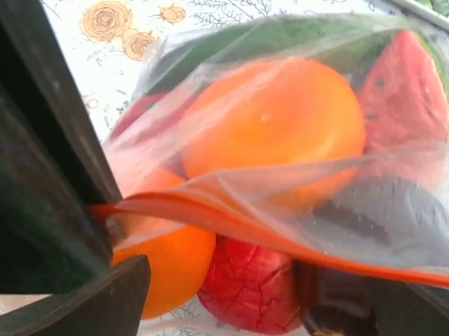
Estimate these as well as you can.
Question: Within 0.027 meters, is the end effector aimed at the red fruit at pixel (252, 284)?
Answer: No.

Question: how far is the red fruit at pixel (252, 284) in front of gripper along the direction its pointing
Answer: 0.013 meters.

